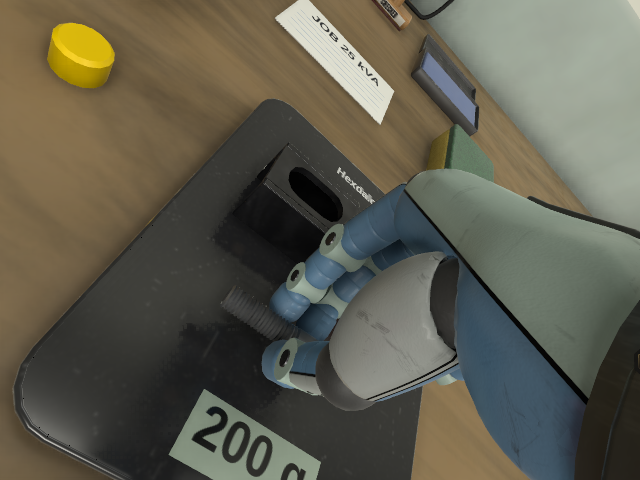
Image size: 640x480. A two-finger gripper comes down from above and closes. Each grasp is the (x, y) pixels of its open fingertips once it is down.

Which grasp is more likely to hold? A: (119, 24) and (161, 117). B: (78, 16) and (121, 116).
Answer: B

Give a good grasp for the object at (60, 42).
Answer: [[20, 38], [132, 85]]

